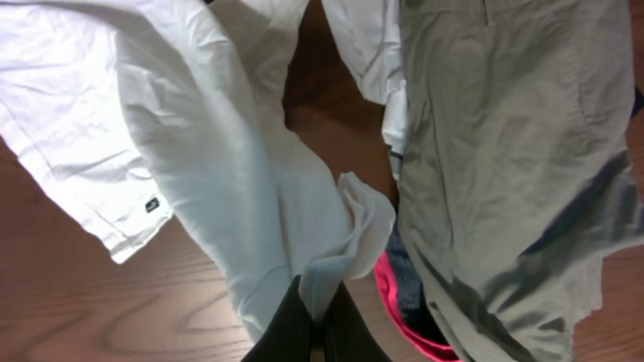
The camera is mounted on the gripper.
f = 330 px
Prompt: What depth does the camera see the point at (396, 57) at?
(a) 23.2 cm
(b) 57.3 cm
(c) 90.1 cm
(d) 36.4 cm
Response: d

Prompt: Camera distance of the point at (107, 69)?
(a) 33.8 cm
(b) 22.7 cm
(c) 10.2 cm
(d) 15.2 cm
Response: a

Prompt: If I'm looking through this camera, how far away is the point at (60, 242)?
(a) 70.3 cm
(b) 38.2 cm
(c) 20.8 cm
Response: b

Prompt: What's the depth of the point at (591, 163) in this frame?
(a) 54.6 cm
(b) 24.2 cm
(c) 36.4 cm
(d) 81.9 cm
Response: c

